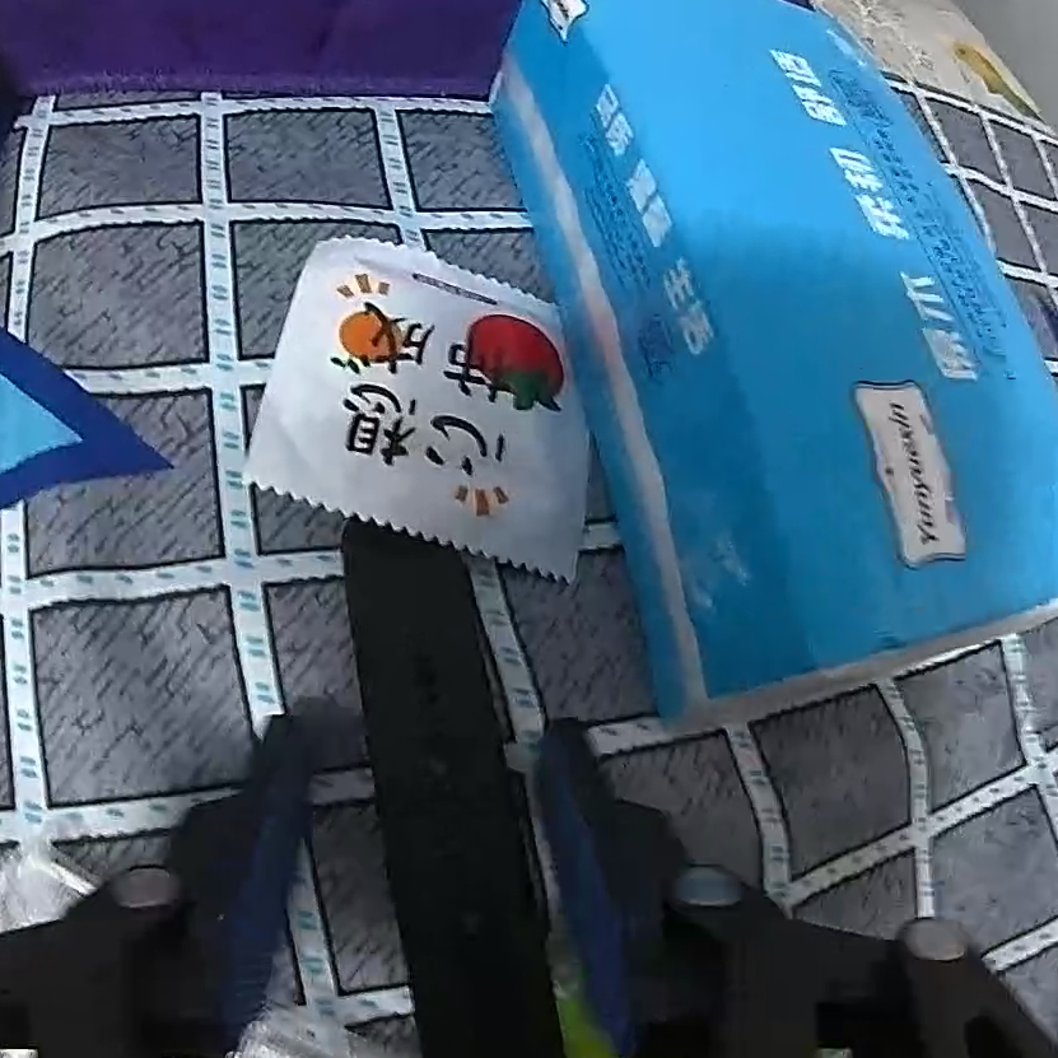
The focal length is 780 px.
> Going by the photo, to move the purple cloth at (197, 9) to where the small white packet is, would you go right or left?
right
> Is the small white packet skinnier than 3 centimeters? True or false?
false
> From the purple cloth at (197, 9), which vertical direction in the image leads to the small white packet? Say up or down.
down
